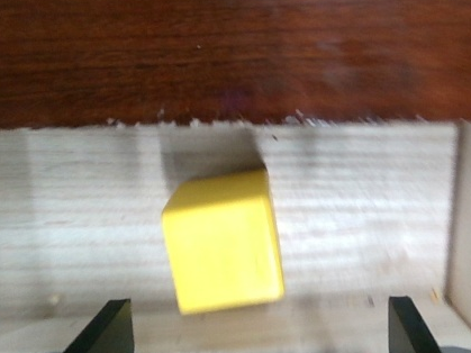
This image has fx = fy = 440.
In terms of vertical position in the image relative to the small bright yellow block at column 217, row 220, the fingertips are further down.
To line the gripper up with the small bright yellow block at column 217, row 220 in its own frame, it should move 2.0 centimetres to the left and 2.6 centimetres up.
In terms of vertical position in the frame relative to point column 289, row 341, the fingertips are further up.
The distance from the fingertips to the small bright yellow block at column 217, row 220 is 4.1 centimetres.
